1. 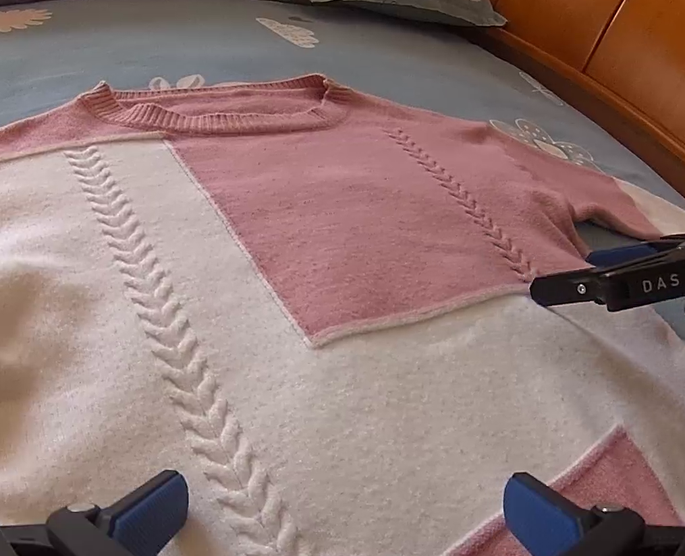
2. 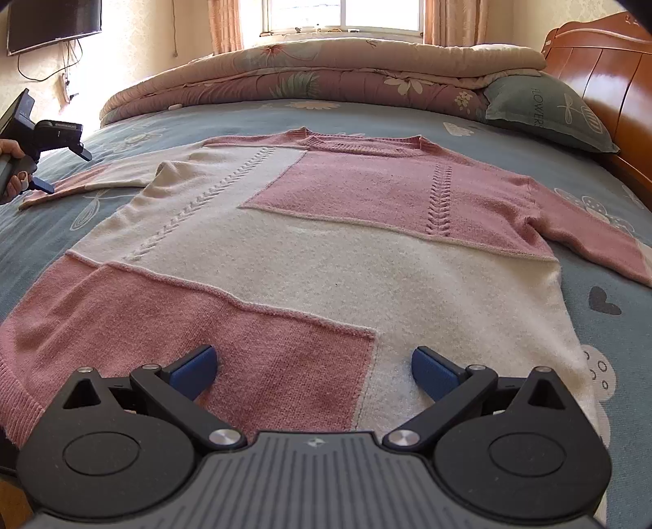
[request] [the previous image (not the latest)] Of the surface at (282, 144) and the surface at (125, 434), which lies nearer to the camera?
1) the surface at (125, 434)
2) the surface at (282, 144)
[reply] 1
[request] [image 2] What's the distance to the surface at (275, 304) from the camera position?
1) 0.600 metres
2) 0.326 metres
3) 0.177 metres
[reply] 3
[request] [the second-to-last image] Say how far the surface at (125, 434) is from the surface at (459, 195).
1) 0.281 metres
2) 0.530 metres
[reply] 1
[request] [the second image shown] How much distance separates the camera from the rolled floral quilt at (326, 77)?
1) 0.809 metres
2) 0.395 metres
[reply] 1
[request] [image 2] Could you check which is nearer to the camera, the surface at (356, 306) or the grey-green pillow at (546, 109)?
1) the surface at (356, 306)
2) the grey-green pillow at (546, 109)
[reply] 1
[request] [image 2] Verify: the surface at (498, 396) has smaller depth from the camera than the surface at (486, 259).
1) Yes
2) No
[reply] 1
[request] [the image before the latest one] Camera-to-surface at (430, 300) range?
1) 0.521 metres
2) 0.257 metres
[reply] 2
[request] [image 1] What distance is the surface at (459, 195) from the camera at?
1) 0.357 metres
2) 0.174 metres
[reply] 1
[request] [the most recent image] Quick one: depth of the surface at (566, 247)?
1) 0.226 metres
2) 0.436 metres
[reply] 1
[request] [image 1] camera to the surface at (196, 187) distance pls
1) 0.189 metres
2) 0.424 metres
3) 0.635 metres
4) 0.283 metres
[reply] 4
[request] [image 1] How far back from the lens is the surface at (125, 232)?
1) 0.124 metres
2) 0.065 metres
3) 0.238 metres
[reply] 3
